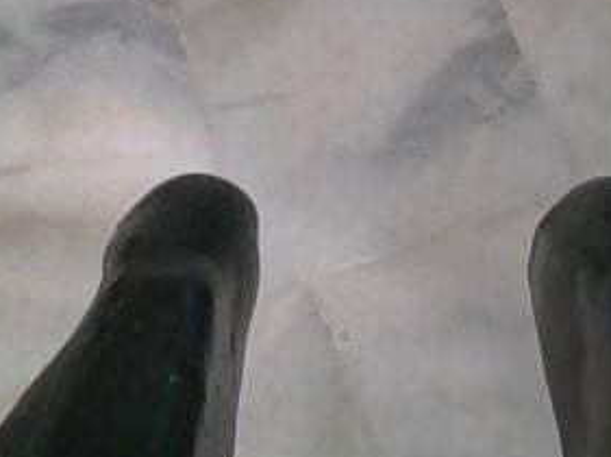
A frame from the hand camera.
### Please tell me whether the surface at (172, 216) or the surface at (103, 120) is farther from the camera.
The surface at (103, 120)

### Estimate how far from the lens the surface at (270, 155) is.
81 cm

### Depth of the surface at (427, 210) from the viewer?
80 cm

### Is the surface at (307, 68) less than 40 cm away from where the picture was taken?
No

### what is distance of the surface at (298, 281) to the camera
77 cm

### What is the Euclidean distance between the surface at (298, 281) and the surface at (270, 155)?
12 cm

